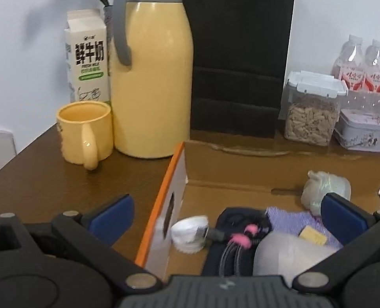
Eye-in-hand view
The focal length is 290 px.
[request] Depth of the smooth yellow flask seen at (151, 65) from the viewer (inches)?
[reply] About 16.2 in
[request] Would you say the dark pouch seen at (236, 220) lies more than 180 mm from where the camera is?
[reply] Yes
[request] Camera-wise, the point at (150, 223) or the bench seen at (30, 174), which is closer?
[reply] The point at (150, 223)
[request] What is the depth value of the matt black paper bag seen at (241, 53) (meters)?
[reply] About 0.514 m
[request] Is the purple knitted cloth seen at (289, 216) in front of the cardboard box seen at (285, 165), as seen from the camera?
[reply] Yes
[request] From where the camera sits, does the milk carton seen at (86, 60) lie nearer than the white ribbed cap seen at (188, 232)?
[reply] No
